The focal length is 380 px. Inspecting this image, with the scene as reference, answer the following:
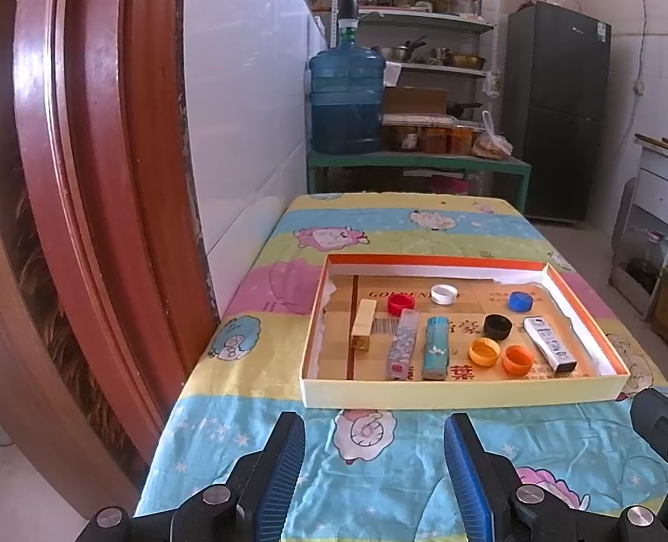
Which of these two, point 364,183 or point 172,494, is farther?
point 364,183

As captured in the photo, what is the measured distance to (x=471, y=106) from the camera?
2.13 metres

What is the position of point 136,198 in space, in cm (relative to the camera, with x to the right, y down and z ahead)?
(-16.0, -6.3, 27.4)

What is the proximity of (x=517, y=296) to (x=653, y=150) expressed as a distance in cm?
140.2

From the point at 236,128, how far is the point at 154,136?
0.727 feet

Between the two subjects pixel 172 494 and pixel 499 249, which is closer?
pixel 172 494

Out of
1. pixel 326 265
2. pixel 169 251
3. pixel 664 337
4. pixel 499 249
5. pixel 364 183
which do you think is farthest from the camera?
pixel 364 183

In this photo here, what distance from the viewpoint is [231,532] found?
0.206 ft

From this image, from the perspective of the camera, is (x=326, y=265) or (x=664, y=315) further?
(x=664, y=315)

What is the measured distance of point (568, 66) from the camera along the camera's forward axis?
1748mm

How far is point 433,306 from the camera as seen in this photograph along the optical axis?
422 millimetres

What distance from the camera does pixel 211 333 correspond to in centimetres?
40.3

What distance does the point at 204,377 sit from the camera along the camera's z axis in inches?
13.20

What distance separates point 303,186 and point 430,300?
85.5 centimetres

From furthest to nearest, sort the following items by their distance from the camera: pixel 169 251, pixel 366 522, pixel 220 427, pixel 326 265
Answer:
pixel 326 265, pixel 169 251, pixel 220 427, pixel 366 522

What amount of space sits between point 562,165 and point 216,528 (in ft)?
8.56

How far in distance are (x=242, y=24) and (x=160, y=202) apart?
33.7 cm

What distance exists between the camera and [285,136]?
87.0 centimetres

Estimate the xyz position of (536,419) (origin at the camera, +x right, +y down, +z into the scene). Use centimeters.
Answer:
(17.0, 12.3, 26.7)

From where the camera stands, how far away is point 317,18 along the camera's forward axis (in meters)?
1.46

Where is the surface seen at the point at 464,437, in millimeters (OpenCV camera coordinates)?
(36, 47, 94)

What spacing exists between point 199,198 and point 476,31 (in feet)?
8.29

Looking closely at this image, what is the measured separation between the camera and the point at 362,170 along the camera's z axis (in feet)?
6.81
